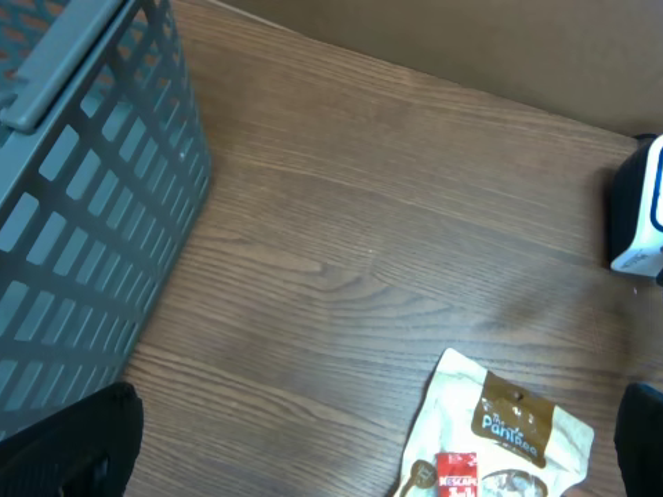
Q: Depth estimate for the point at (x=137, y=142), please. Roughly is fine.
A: 28 cm.
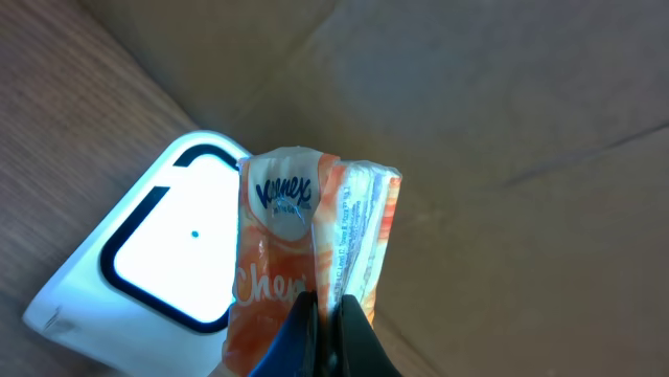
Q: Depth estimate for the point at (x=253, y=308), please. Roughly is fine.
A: 11 cm.
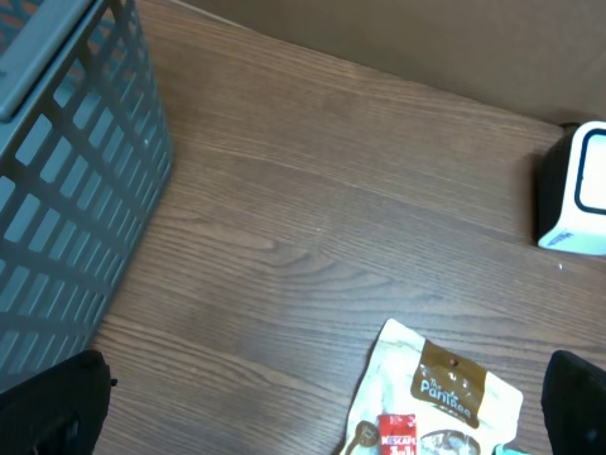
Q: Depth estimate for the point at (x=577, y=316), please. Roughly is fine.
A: 43 cm.
